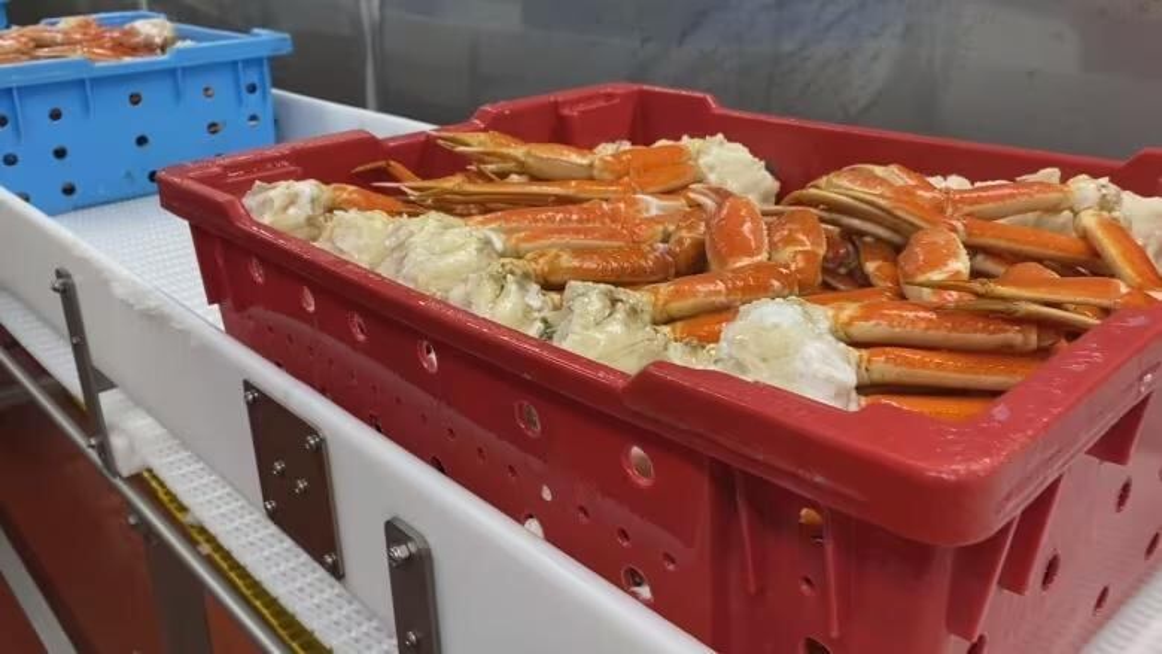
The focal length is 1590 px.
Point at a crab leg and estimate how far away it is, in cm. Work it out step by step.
Pixel: (933, 328)
Edge pixels: (808, 298), (1055, 340)
Size in the image = sqrt((1055 - 808)^2 + (340 - 298)^2) = 251 px
Physical size: about 12.7 cm
Distance from the camera = focal length * physical size / size in the image = 1590 * 12.7 / 251 = 80.5 cm
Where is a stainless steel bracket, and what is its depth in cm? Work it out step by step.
Pixel: (85, 368)
Edge pixels: (61, 268), (110, 474)
Size in the image = sqrt((110 - 61)^2 + (474 - 268)^2) = 212 px
Physical size: about 15.8 cm
Distance from the camera = focal length * physical size / size in the image = 1590 * 15.8 / 212 = 118.5 cm
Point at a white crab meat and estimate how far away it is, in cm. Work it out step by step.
Pixel: (790, 352)
Edge pixels: (727, 325), (855, 380)
Size in the image = sqrt((855 - 727)^2 + (380 - 325)^2) = 139 px
Physical size: about 6.6 cm
Distance from the camera = focal length * physical size / size in the image = 1590 * 6.6 / 139 = 75.5 cm
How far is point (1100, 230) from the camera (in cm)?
90.2
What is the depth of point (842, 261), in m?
0.996
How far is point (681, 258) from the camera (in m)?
0.998
